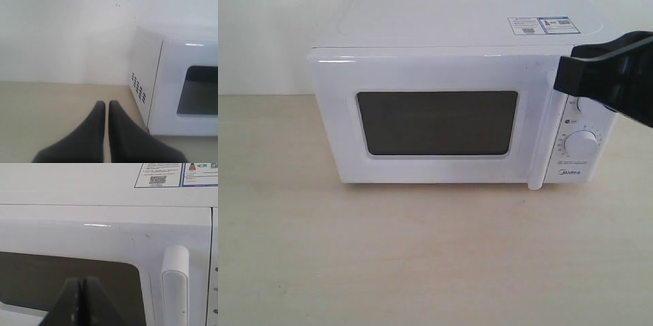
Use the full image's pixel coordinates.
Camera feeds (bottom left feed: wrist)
The actual distance between the spot at (x=107, y=175) and the spot at (x=129, y=286) is close to 5 in.
The spot at (x=29, y=209) appears at a camera distance of 12 in.
Ranking the spot at (x=170, y=279) and the spot at (x=129, y=286) by depth, the farther comes out as the spot at (x=129, y=286).
The depth of the spot at (x=88, y=169) is 14 in.
